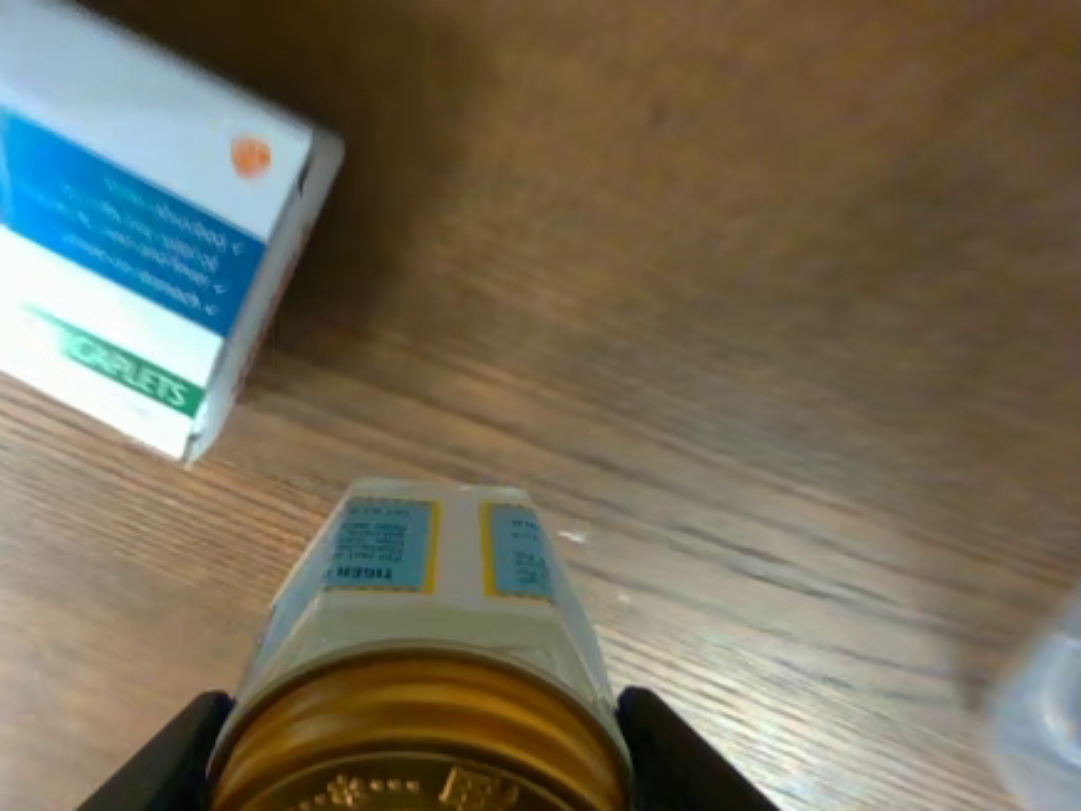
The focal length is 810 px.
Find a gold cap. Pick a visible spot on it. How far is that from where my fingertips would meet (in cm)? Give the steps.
Where the fingertips would meet: at (426, 733), depth ≈ 9.5 cm
Gold cap: at (422, 777), depth ≈ 7.1 cm
Ahead = object depth - fingertip depth = 7.1 - 9.5 = -2.4 cm
Right of the fingertips ≈ 0.0 cm
Down from the fingertips ≈ -0.5 cm
Distance = √(ahead² + right² + down²) = √((-2.4)² + 0.0² + (-0.5)²) = 2.5 cm
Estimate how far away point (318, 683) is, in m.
0.077
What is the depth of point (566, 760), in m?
0.074
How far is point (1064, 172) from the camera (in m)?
0.118
